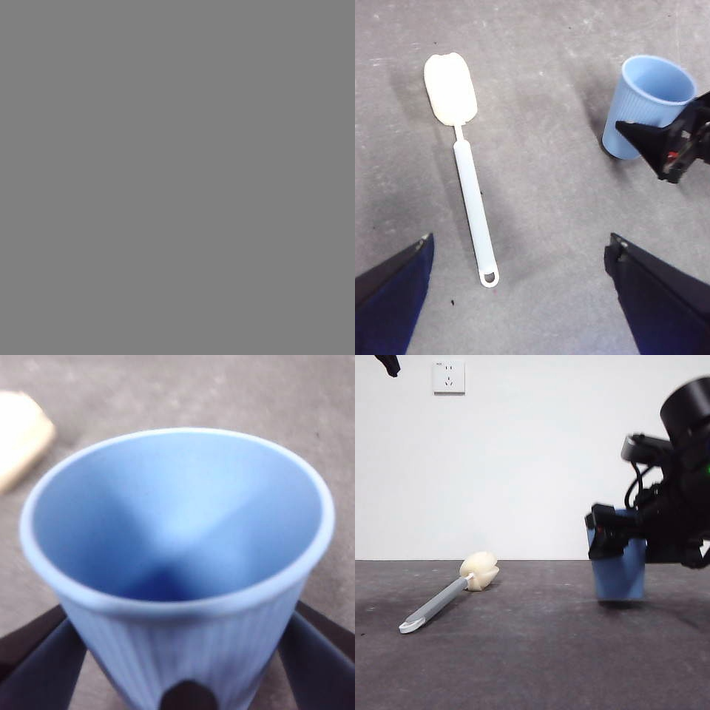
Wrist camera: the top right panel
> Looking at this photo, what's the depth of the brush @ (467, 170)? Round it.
approximately 15 inches
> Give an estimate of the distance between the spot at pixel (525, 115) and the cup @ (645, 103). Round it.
approximately 6 inches
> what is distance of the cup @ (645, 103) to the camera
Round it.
approximately 14 inches
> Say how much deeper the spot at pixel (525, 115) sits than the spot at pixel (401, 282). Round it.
approximately 15 inches
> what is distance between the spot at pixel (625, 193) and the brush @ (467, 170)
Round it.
approximately 8 inches
